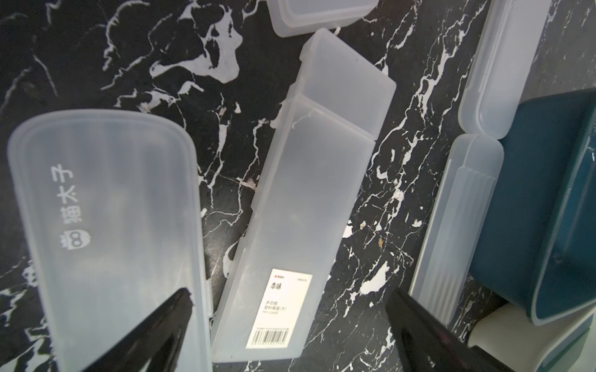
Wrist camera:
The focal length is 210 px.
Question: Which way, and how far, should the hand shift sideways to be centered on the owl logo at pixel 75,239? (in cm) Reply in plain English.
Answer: Measured sideways from the fingers, the position of the owl logo at pixel 75,239 is 10.6cm to the left.

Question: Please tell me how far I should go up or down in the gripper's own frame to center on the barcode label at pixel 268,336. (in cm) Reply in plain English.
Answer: The up/down move of the end effector in its own frame that lines it up with the barcode label at pixel 268,336 is 6.6cm down.

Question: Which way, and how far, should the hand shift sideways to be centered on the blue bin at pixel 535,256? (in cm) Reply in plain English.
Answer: Measured sideways from the fingers, the position of the blue bin at pixel 535,256 is 24.1cm to the right.

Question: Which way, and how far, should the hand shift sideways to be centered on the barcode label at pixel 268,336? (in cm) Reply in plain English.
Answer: Measured sideways from the fingers, the position of the barcode label at pixel 268,336 is 1.6cm to the left.

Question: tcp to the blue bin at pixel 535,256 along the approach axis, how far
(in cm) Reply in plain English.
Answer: The blue bin at pixel 535,256 lies ahead of the gripper tips, along the gripper axis, by 8.9cm.

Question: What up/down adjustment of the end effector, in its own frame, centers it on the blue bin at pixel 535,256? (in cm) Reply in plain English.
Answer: The gripper's vertical error to the blue bin at pixel 535,256, expressed in its own frame, is 6.7cm down.

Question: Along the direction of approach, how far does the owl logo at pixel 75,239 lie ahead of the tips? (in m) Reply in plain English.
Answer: The axial distance from the jaws to the owl logo at pixel 75,239 is 0.017m.

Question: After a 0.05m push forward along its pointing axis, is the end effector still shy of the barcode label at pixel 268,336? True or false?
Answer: false

